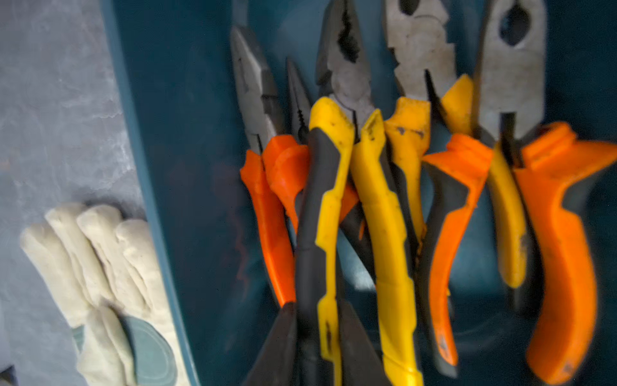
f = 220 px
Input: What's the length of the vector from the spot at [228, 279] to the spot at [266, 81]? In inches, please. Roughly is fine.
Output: 4 inches
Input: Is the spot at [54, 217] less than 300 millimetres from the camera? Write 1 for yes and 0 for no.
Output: 1
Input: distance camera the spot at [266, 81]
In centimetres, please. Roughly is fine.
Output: 10 centimetres
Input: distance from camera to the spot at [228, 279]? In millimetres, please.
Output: 109 millimetres
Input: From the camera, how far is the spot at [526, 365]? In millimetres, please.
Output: 93 millimetres
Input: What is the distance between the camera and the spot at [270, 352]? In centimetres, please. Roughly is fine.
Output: 6 centimetres
